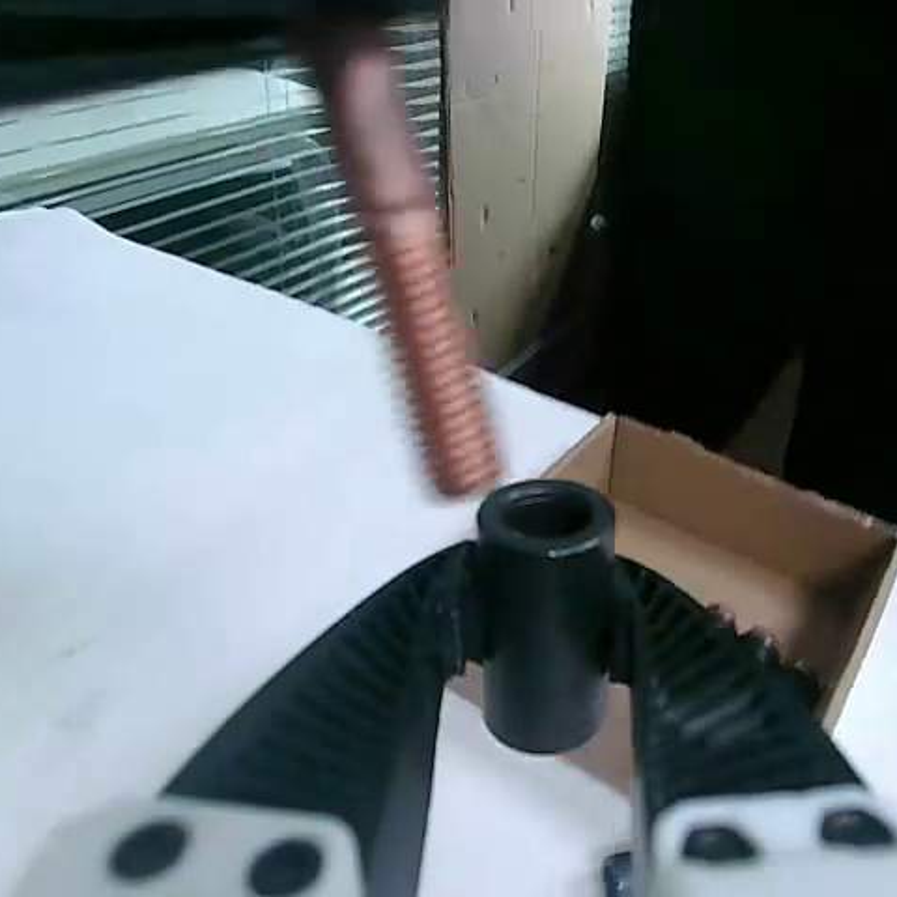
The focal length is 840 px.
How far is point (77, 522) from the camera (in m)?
0.388
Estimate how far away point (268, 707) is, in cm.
9.5
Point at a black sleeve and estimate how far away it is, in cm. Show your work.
Position in the image: (546, 638)
Endpoints: (548, 481), (548, 754)
Size in the image = 754 - 481 = 273 px
Real size ≈ 4.4 cm
Depth = focal length × real size / size in the image = 840 × 4.4 / 273 = 13.5 cm
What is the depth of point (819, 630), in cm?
38.8
